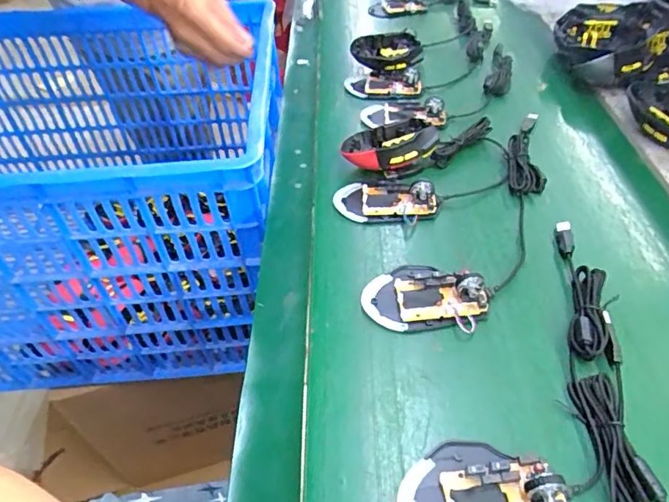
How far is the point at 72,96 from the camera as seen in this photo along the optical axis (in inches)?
36.03

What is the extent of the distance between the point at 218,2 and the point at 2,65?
47.9 centimetres

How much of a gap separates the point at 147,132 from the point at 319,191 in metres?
0.55

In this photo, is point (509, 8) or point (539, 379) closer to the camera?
point (539, 379)

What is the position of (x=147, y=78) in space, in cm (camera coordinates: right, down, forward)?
(-33.5, -31.0, 90.8)

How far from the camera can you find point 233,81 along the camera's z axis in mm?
923

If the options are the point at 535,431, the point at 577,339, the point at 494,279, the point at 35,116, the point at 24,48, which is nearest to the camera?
the point at 535,431

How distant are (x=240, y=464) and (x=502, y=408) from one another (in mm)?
200

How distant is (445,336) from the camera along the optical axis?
1.399 feet

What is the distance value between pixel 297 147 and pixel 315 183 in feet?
0.27

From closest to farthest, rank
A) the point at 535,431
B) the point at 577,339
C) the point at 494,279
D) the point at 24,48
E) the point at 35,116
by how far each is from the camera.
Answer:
the point at 535,431, the point at 577,339, the point at 494,279, the point at 24,48, the point at 35,116

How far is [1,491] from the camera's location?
29.4 cm

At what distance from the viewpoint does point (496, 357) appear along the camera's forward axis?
41.4 cm

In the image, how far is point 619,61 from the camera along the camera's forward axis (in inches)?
25.75

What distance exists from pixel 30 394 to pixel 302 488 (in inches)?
24.98

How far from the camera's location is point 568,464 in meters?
0.34

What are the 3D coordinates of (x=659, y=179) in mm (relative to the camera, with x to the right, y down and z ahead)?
(367, -81, 547)

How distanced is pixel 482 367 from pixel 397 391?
0.07 metres

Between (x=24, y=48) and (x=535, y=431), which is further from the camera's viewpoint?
(x=24, y=48)

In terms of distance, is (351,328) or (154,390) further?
(154,390)

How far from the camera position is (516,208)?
535 millimetres

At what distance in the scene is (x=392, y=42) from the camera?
29.54 inches

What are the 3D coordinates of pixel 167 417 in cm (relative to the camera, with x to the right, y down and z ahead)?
(-29.8, 29.8, 90.7)
